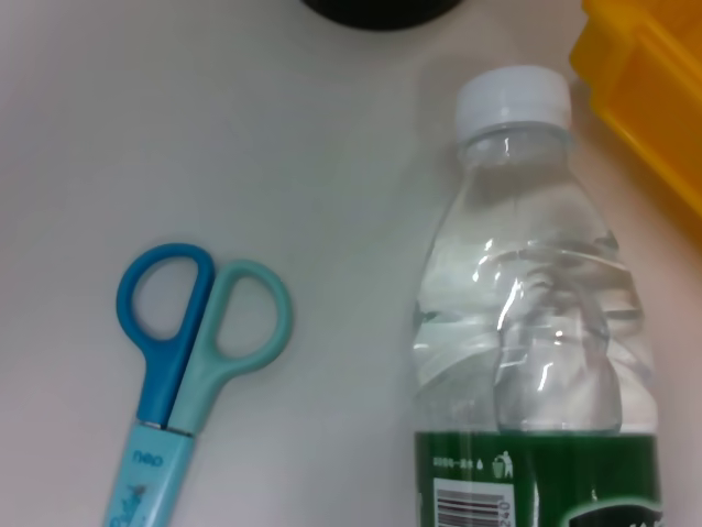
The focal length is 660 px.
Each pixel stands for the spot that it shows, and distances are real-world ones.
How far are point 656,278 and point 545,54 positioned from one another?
83 millimetres

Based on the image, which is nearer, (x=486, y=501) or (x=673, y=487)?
(x=486, y=501)

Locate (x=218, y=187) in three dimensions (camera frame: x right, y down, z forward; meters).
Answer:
(-0.043, -0.025, 0.217)

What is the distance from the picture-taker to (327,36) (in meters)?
0.230

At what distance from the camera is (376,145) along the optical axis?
0.220 m

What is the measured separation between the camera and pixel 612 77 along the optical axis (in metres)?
0.176

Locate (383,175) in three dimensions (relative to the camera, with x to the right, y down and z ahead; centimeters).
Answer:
(1.1, -2.9, 21.7)

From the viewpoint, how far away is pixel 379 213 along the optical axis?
214 mm

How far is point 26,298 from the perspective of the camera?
0.209 m

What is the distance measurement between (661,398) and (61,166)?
0.201 metres

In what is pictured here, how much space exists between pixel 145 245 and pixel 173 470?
69 mm

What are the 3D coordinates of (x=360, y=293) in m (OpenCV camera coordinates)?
(0.003, 0.009, 0.208)

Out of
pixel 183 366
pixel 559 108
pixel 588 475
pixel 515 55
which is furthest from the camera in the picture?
pixel 515 55

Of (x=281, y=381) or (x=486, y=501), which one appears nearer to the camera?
(x=486, y=501)

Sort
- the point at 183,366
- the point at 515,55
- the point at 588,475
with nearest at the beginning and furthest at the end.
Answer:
the point at 588,475 → the point at 183,366 → the point at 515,55

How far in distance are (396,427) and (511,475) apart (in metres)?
0.058

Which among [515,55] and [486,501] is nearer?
[486,501]

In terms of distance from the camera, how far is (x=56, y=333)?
0.206 meters

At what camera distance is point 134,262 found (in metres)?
0.208

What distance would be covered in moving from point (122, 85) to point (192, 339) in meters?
0.091

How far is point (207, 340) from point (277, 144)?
6.8cm

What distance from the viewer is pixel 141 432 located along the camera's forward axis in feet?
0.638

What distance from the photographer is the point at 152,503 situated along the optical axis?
18.9cm
